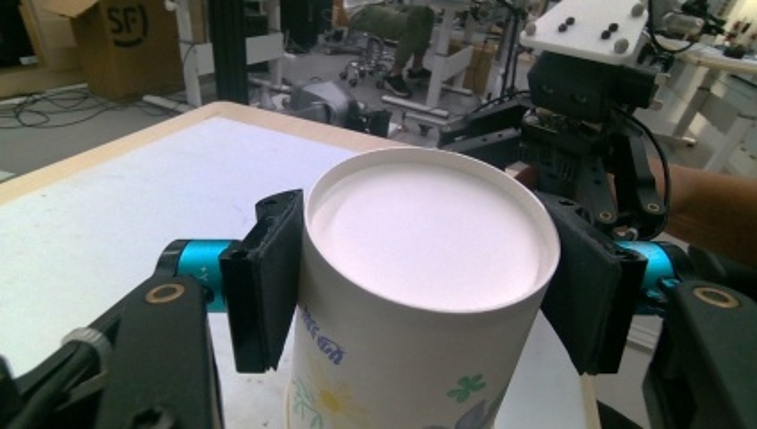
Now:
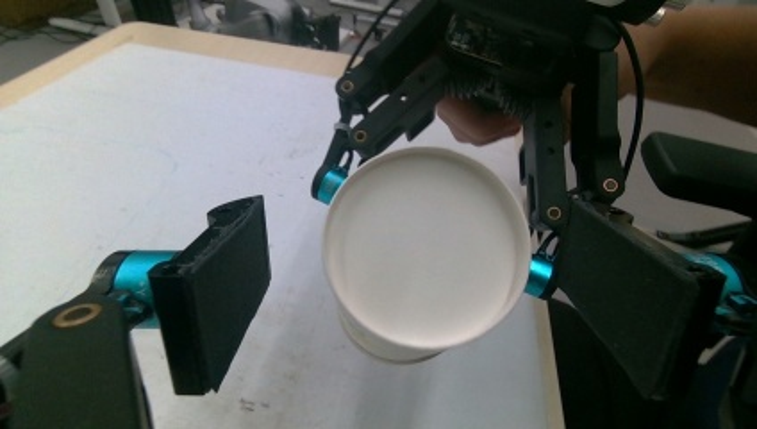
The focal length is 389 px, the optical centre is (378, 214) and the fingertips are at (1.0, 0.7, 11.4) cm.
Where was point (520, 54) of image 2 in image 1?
[571, 128]
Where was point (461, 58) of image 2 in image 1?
[529, 130]
